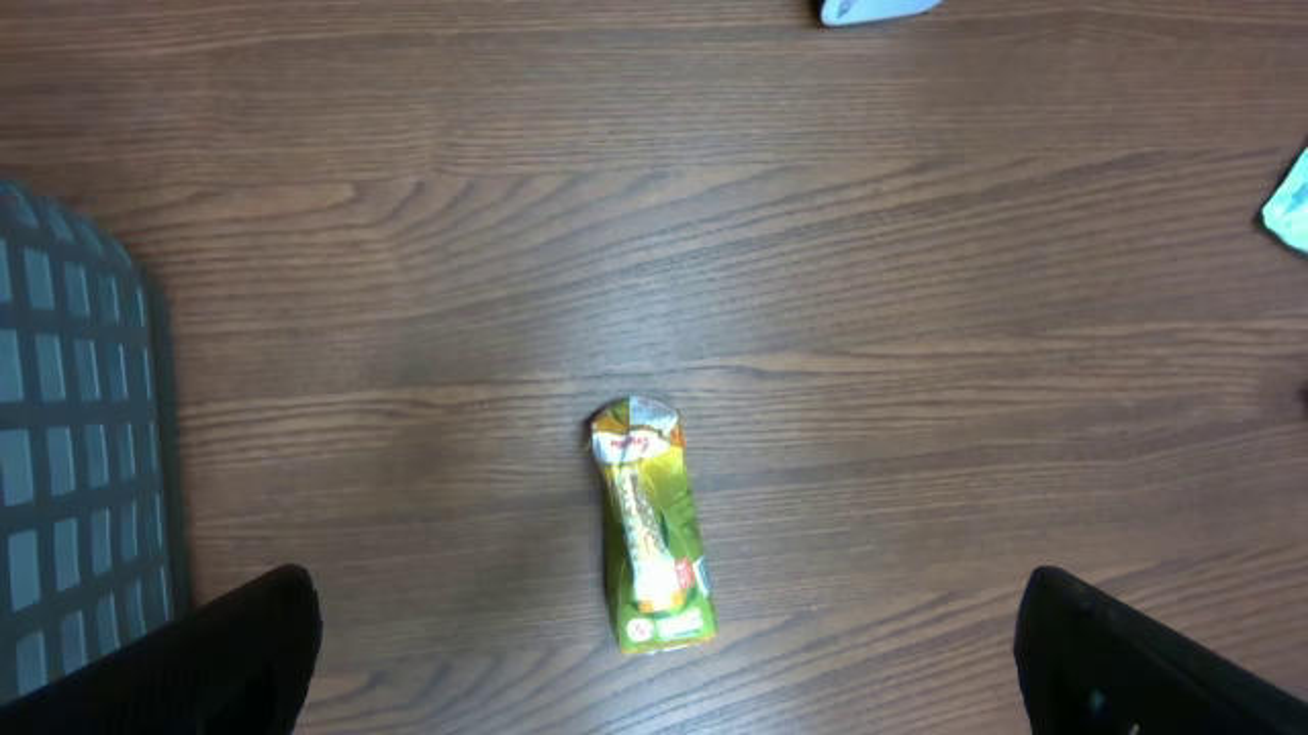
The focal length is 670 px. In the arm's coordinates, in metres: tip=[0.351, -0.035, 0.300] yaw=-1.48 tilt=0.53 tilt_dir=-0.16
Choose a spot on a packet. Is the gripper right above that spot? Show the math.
Packet: pixel (657, 574)
Going straight down, the gripper lands at: (579, 453)
Error right in the picture ≈ 0.041 m
Error up in the picture ≈ -0.061 m
Picture right, in the arm's axes = (cos(yaw), sin(yaw)) = (cos(-1.48), sin(-1.48)) = (0.091, -0.996)
Picture up, in the arm's axes = (-sin(yaw), cos(yaw)) = (0.996, 0.091)
Move = error right * picture right + error up * picture up = 0.041 * (0.091, -0.996) + (-0.061) * (0.996, 0.091) = (-0.057, -0.046) m
New position = tip + move = (0.351, -0.035) + (-0.057, -0.046) = (0.294, -0.081) m
Distance to move = sqrt((-0.057)^2 + (-0.046)^2) = 0.073 m
Lined up (within 0.02 m)? 0.073 >= 0.02, so no
